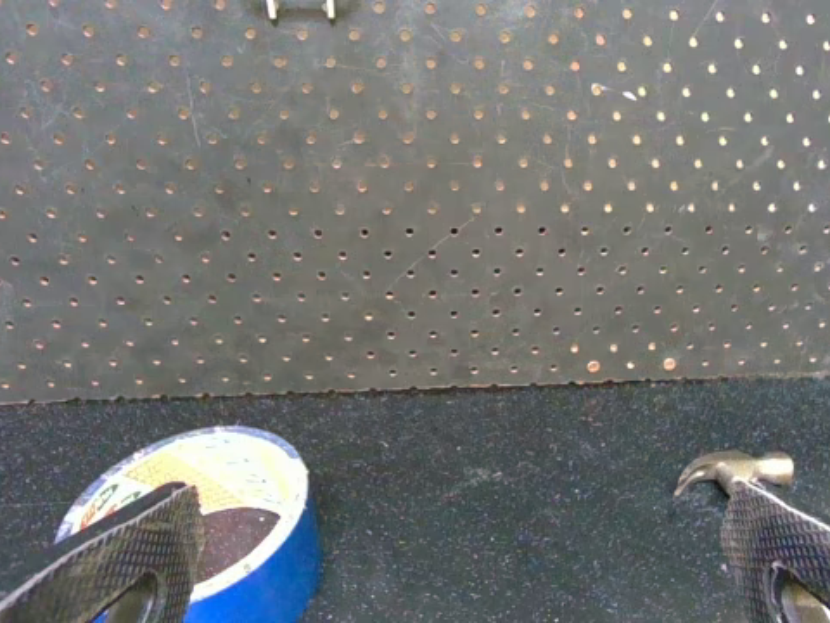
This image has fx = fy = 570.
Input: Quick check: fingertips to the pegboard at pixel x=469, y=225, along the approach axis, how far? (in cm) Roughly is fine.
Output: around 25 cm
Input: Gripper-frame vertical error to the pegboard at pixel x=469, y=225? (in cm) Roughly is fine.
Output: 4 cm down
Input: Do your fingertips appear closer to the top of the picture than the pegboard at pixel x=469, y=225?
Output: no
